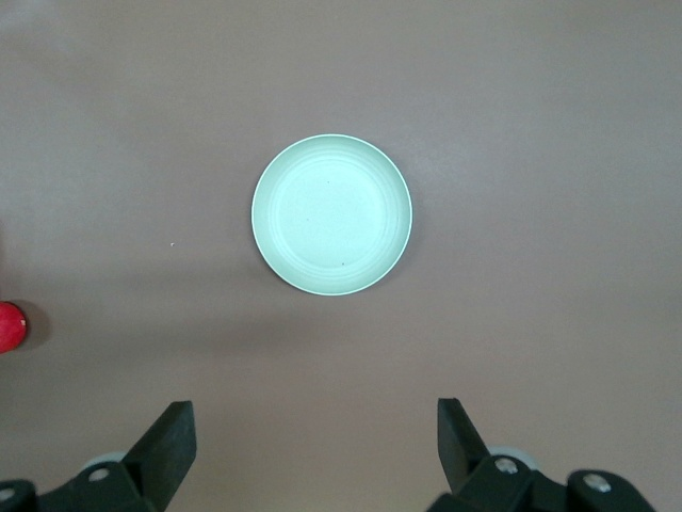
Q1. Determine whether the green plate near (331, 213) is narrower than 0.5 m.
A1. yep

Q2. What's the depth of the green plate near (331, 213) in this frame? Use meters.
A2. 0.598

